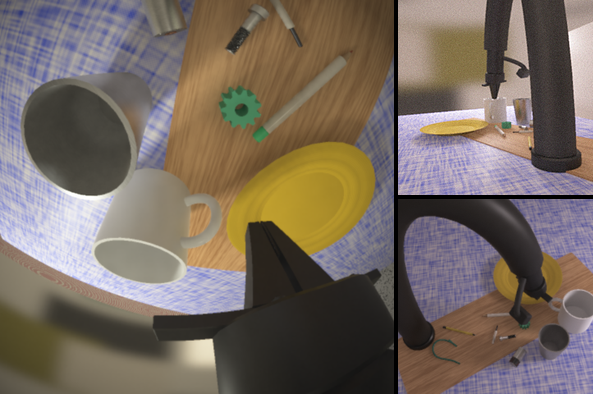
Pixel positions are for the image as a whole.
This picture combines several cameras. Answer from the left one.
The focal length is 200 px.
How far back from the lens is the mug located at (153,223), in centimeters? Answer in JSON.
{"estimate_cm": 15.3}
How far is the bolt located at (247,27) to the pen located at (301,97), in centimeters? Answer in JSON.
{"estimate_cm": 7.3}
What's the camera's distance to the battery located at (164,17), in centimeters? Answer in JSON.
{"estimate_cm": 8.9}
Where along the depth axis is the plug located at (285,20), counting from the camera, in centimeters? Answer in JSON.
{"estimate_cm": 9.5}
